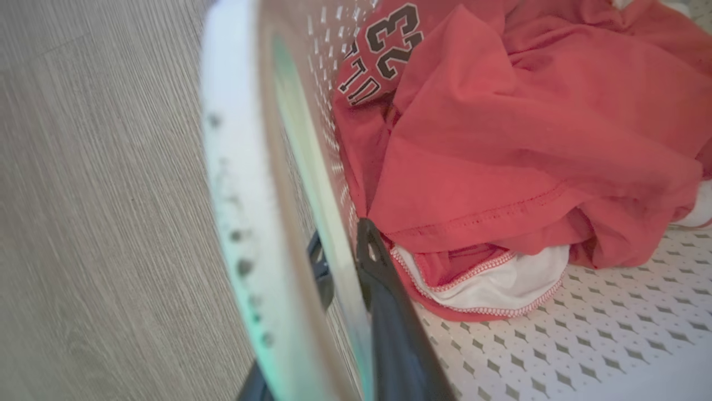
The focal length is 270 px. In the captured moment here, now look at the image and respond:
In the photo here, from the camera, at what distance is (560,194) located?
0.135 meters

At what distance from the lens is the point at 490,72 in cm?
11.3

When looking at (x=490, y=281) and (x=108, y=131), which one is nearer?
(x=490, y=281)

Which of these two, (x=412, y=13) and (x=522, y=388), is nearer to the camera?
(x=522, y=388)

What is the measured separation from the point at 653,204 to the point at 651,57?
8.0 centimetres

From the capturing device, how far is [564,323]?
0.147 m

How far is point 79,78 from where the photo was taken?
0.700ft

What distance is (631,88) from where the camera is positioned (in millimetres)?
136

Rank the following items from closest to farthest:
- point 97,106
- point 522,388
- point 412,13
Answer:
point 522,388
point 412,13
point 97,106

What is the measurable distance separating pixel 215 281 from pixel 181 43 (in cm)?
19.7

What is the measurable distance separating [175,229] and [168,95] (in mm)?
110

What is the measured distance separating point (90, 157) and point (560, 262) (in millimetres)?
356

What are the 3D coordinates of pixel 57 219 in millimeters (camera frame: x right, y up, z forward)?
(-250, -26, 216)

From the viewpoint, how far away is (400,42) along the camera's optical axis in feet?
0.479

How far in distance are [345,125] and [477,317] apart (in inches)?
5.36

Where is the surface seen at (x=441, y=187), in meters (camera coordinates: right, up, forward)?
(0.044, 0.001, 0.137)

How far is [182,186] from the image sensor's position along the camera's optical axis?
0.725 ft

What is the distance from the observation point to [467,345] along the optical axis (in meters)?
0.144

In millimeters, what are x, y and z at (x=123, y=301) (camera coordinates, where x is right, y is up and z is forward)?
(-193, -94, 219)

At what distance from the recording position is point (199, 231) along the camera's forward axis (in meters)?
0.222

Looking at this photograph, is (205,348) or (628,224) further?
(205,348)

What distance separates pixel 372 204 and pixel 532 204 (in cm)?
8.1

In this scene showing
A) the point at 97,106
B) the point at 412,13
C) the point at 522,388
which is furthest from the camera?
the point at 97,106
